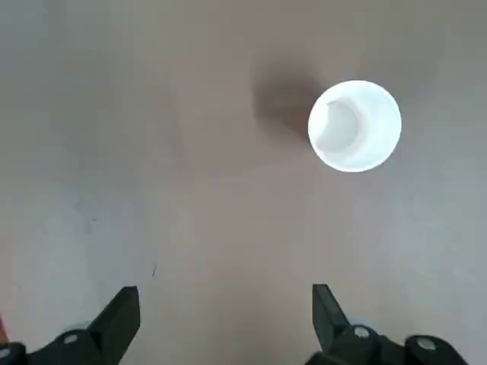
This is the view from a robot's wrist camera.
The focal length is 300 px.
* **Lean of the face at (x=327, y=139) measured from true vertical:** 85°
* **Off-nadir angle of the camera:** 11°
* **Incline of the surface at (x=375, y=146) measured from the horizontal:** 84°
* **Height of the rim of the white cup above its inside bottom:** 8.5 centimetres
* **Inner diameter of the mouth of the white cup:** 6.7 centimetres
